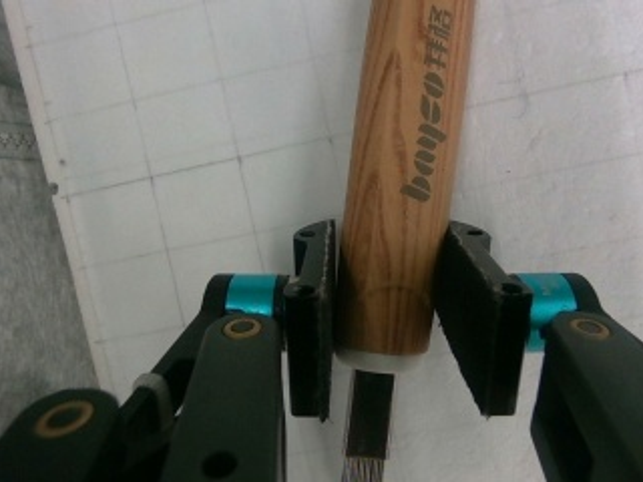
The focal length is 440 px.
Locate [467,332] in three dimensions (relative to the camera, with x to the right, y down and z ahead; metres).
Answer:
(0.026, 0.016, 0.075)

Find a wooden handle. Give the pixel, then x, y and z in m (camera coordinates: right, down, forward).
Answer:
(408, 151), at (0.017, -0.017, 0.083)

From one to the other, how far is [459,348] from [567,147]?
6.0 centimetres

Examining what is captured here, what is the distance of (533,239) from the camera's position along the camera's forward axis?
10.5 centimetres

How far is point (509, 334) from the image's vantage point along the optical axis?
0.07 m

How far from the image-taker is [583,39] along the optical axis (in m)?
0.10

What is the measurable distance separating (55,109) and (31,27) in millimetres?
21

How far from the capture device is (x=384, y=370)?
0.09 metres

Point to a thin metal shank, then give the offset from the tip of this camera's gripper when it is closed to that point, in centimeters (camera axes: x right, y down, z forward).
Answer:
(368, 426), offset (-0.4, 3.2, -2.1)

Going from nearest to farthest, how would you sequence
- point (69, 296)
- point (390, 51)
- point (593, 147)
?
1. point (390, 51)
2. point (593, 147)
3. point (69, 296)

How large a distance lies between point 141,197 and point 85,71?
35 millimetres

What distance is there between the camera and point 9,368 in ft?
0.57

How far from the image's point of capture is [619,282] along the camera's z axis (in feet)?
0.34

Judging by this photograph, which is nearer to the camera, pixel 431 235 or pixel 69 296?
pixel 431 235

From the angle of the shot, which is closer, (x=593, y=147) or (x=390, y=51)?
(x=390, y=51)

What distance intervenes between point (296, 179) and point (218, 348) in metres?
0.06

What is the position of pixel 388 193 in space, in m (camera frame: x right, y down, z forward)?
(0.013, -0.009, 0.084)

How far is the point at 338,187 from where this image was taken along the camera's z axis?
0.11 meters

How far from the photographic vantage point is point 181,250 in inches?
4.52
